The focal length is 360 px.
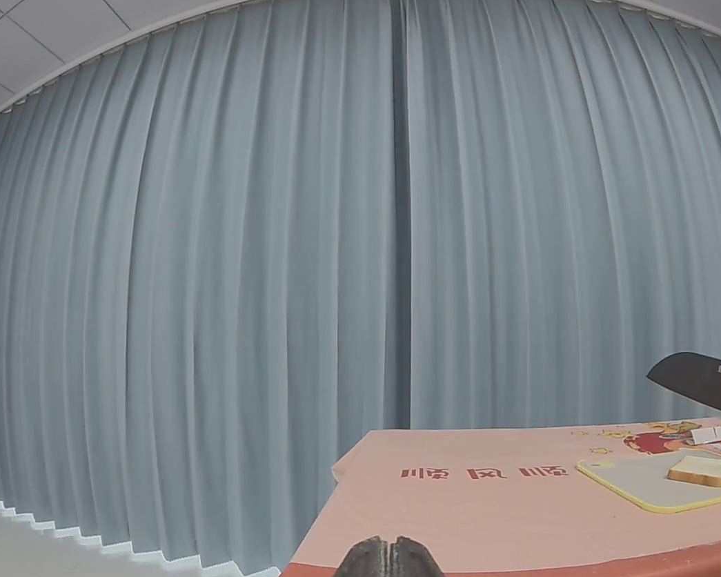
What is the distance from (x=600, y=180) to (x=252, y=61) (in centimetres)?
165.6

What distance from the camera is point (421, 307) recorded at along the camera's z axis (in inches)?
49.19

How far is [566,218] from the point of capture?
4.144 feet

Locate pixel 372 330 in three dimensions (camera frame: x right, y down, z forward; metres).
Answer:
(0.041, 0.146, 1.267)

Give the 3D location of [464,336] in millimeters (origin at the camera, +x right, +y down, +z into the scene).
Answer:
(368, 163, 1234)

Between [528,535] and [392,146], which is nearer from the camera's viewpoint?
[528,535]

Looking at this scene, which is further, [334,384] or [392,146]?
[392,146]

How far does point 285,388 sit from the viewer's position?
1.26 meters

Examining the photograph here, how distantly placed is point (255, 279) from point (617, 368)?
56.32 inches

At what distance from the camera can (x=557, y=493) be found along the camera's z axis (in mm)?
332

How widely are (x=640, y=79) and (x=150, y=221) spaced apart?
2391 millimetres

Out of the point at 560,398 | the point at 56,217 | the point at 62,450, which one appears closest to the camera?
the point at 560,398

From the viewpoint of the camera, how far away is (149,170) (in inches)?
61.26

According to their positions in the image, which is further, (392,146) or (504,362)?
(392,146)

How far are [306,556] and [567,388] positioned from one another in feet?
4.08

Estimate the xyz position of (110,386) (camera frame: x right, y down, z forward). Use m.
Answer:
(-1.118, 0.389, 1.372)

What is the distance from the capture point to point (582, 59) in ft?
4.66

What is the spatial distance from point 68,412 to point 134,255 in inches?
32.31

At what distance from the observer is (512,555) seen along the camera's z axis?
21.6 centimetres

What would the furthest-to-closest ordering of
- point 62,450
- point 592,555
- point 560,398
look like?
point 62,450
point 560,398
point 592,555

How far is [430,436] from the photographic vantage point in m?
0.67

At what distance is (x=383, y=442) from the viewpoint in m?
0.64

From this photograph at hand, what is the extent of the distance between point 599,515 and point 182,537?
1635 mm
